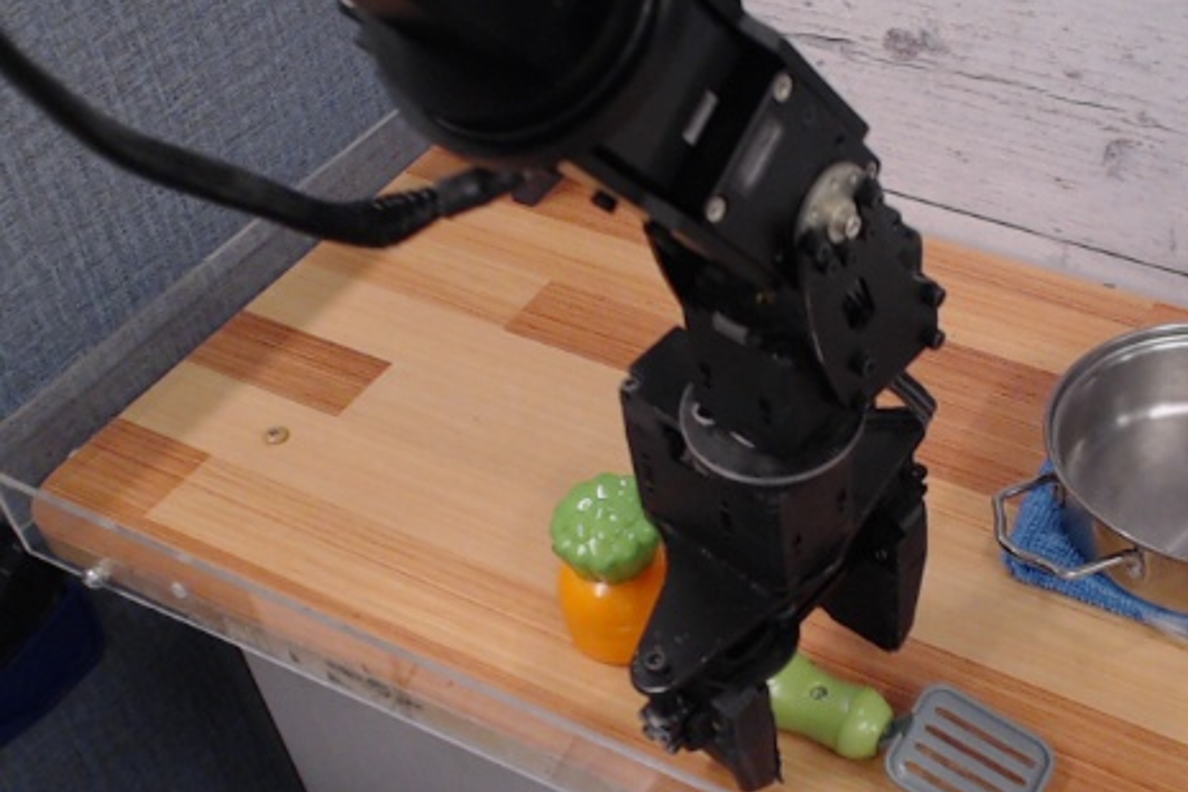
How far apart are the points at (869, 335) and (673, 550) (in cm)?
8.8
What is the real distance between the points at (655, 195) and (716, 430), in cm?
9.5
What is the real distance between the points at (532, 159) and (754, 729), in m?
0.188
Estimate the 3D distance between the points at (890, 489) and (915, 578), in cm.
3.1
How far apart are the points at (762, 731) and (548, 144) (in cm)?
19.7
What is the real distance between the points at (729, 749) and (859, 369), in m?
0.108
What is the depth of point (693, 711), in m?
0.359
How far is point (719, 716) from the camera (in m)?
0.358
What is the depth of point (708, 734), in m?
0.369
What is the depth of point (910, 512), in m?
0.390
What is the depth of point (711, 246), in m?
0.254
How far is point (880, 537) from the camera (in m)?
0.392
